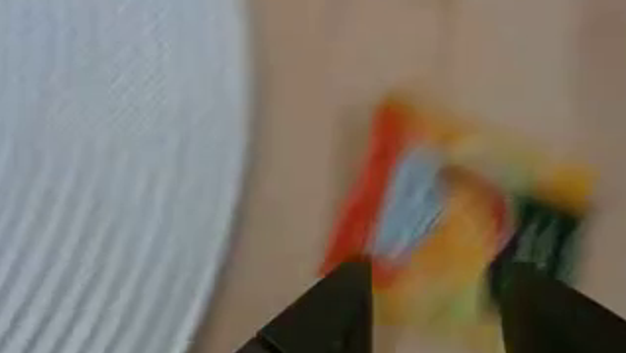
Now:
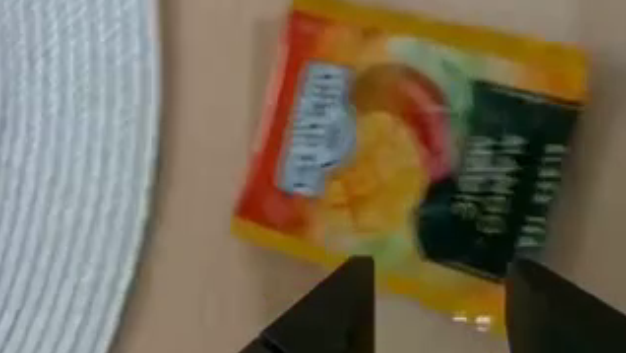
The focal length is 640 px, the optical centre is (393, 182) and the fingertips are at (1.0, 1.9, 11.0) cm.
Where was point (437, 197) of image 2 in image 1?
[496, 269]
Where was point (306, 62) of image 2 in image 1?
[394, 152]
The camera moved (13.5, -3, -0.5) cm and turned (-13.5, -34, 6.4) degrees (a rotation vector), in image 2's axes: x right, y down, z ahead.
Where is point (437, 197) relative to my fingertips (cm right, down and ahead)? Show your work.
Same point in image 1: (496, 269)
Lens distortion: small
With the camera's turn undone = (496, 269) rotated by (13.5, 34, -6.4) degrees = (997, 73)
Disparity in x = 997 - 437 = 560 px
Pixels from centre = 997 - 393 = 604 px
Depth = (focal length · move right - pixels from centre · move ahead) / disparity = (640 · 13.5 - 604 · (-0.5)) / 560 = (8640 - (-302)) / 560 = 8942 / 560 = 16.0 cm
Right of the camera = (x - centre x) · depth / focal length = (437 - 393) · 16.0 / 640 = 1.1 cm
Down from the camera = (y - centre y) · depth / focal length = (197 - 182) · 16.0 / 640 = 0.4 cm
Offset = (right, down, depth) - fingertips = (1.1, 0.4, 16.0) - (1.0, 1.9, 11.0) = (0.1, -1.5, 5.0) cm
Between the fingers? no
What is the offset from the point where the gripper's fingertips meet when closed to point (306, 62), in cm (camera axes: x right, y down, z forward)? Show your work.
Same point in image 1: (394, 152)
Lens distortion: small
With the camera's turn undone = (394, 152) rotated by (13.5, 34, -6.4) degrees = (823, -57)
Disparity in x = 823 - 306 = 517 px
Pixels from centre = 823 - 393 = 430 px
Depth = (focal length · move right - pixels from centre · move ahead) / disparity = (640 · 13.5 - 430 · (-0.5)) / 517 = (8640 - (-215)) / 517 = 8855 / 517 = 17.1 cm
Right of the camera = (x - centre x) · depth / focal length = (306 - 393) · 17.1 / 640 = -2.3 cm
Down from the camera = (y - centre y) · depth / focal length = (62 - 182) · 17.1 / 640 = -3.2 cm
Offset = (right, down, depth) - fingertips = (-2.3, -3.2, 17.1) - (1.0, 1.9, 11.0) = (-3.3, -5.1, 6.1) cm
Between the fingers? no
